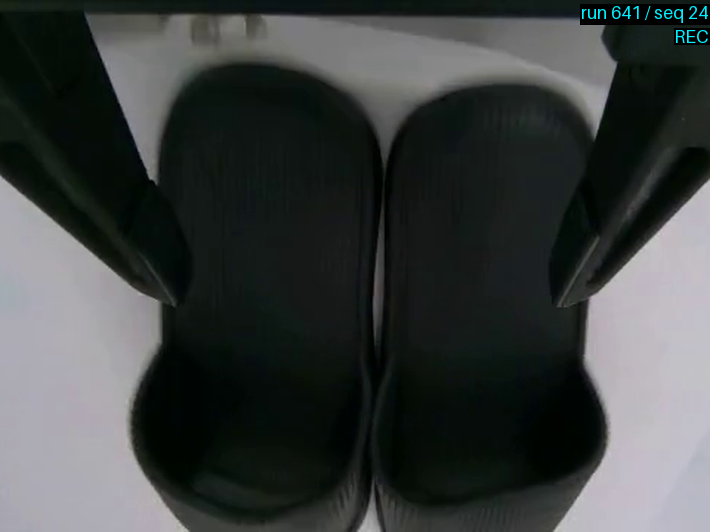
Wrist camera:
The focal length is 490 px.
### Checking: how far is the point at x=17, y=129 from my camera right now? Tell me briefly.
Around 8 centimeters.

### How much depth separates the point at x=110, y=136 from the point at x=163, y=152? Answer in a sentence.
The point at x=163, y=152 is 8 centimeters farther back.

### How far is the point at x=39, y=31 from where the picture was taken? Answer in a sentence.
That's 8 centimeters.

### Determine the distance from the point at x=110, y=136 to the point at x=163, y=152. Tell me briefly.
Best guess: 9 centimeters.

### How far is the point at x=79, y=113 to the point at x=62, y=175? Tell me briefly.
approx 1 centimeter

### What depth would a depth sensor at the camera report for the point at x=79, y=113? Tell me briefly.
Roughly 9 centimeters from the viewpoint.

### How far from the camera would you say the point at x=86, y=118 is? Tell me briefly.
Around 9 centimeters.

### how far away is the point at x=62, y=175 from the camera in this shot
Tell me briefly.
Around 9 centimeters.

